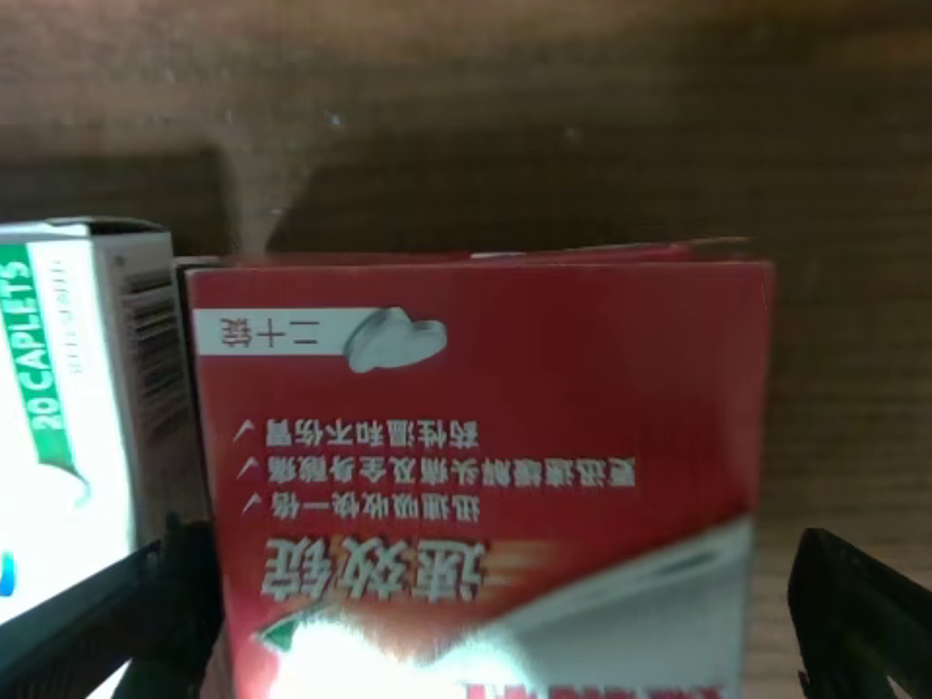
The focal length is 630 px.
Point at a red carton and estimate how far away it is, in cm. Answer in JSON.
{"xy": [482, 416], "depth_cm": 7.6}
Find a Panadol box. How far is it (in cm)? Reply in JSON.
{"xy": [41, 439], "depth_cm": 8.4}
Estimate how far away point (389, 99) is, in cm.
9.9
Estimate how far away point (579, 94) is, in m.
0.099
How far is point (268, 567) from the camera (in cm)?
8.1
